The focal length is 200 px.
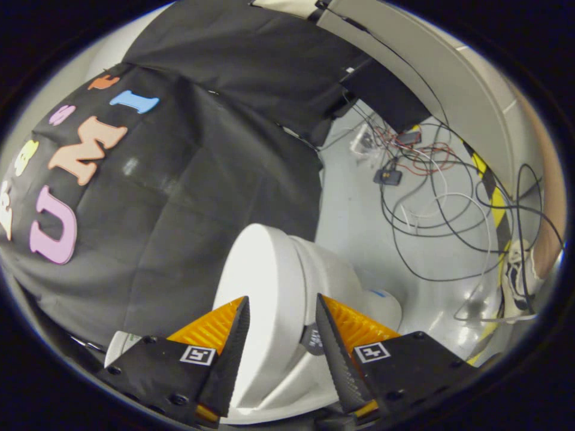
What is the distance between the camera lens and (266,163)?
3.015ft

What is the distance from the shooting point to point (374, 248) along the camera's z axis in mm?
553

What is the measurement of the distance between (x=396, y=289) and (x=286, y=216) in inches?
23.22

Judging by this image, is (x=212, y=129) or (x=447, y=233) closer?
(x=447, y=233)

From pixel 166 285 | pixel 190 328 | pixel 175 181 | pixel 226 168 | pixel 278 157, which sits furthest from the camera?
pixel 278 157

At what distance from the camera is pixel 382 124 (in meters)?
0.739

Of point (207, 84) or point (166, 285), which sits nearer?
point (166, 285)

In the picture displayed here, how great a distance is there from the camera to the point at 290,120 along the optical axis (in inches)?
42.17

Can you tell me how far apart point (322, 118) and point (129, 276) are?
1401 mm

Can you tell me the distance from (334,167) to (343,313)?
95.9cm

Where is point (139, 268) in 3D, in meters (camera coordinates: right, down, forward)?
(-0.508, 0.202, 0.507)

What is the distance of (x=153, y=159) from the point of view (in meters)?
0.625

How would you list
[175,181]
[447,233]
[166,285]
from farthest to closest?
[175,181]
[166,285]
[447,233]

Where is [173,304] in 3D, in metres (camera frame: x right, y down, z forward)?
(-0.398, 0.353, 0.530)

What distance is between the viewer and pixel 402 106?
20.64 inches

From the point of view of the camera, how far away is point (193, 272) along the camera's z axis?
24.09 inches

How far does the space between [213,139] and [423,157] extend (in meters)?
0.871

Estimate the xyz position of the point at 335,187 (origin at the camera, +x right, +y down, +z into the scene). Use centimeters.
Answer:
(22.4, -15.3, 88.7)

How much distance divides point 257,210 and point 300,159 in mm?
437

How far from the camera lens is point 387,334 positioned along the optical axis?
7.9 centimetres

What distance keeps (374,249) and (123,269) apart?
2.745 feet

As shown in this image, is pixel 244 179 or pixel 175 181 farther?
pixel 244 179

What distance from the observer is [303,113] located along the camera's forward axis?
41.96 inches
